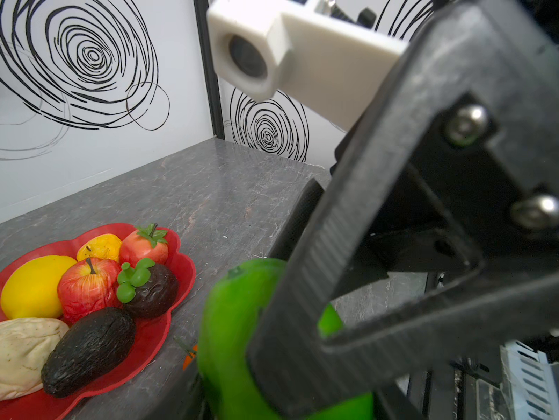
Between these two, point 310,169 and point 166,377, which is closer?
point 166,377

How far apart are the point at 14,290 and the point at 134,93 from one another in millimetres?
526

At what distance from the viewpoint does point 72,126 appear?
54.6 cm

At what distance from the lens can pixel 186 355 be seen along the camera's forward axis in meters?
0.268

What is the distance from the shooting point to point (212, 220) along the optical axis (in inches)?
18.23

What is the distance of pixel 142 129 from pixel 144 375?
1.998ft

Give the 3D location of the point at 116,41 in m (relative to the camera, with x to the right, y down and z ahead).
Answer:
(-0.385, -0.371, 0.570)

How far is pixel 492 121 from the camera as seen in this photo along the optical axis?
0.150ft

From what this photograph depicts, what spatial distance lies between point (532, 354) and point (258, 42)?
0.404 metres

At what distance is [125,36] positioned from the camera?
0.580m

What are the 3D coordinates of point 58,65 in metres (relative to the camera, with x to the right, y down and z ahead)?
(-0.460, -0.280, 0.505)

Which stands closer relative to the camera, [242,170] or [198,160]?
[242,170]

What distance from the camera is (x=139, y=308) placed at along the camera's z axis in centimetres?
26.8

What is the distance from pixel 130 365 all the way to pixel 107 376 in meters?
0.028

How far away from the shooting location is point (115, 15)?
0.554 m

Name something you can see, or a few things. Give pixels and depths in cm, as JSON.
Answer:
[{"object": "red bowl", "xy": [184, 268], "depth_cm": 31.2}]

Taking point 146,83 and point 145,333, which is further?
point 146,83

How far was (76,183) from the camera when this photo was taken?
577 millimetres
